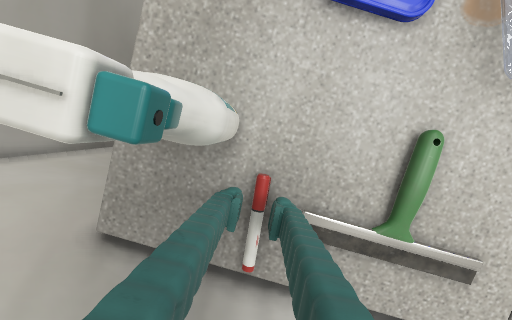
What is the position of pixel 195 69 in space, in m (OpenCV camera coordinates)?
(-0.079, -0.118, 0.317)

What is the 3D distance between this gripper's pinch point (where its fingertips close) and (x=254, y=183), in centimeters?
4.8

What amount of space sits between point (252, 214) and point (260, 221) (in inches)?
0.56

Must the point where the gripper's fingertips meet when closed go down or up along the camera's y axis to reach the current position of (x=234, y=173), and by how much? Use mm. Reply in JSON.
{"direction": "up", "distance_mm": 45}

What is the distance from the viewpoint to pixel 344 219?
13.14 inches

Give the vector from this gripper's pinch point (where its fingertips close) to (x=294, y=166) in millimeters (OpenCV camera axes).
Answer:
(53, -55, 31)

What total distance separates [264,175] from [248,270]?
0.434ft

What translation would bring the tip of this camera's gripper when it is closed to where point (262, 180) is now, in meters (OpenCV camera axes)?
(0.009, -0.037, 0.017)

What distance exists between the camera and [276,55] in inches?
12.26

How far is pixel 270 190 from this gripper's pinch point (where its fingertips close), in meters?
0.047

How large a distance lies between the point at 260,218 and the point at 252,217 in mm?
11

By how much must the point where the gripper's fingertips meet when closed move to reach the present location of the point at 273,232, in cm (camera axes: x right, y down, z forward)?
(2.0, 1.5, -3.3)

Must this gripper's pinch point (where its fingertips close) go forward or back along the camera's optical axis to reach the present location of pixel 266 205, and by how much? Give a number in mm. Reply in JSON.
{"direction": "forward", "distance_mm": 39}

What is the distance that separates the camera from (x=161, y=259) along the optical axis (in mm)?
108

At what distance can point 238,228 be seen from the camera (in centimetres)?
34.1

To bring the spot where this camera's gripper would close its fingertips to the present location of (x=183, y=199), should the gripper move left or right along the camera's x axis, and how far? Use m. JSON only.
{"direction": "left", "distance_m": 0.101}

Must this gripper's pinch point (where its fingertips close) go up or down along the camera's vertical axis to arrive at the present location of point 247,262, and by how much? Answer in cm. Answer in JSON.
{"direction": "down", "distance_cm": 7.5}

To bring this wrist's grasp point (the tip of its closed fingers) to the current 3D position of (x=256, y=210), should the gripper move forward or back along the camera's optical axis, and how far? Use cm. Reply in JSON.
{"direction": "forward", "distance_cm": 2.3}

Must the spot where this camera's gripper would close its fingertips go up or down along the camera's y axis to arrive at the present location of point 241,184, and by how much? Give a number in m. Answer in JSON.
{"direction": "up", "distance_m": 0.030}

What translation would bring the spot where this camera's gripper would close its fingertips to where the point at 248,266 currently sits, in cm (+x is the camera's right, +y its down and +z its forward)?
(-1.0, 8.0, 3.3)
